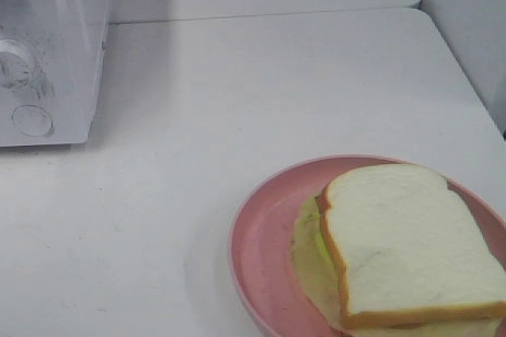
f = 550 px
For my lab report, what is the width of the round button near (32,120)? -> 1.4 inches
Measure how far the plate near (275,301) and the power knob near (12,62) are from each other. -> 10.9 inches
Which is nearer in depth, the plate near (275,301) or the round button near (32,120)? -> The plate
